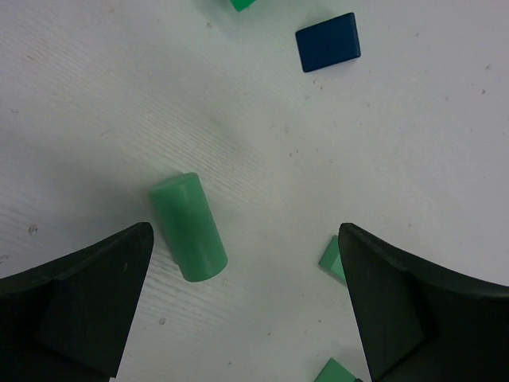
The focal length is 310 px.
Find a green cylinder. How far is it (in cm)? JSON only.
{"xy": [179, 199], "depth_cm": 16.5}
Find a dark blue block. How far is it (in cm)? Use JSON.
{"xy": [329, 43], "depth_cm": 21.6}
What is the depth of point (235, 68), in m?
0.200
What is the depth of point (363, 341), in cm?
11.8
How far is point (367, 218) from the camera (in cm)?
27.4
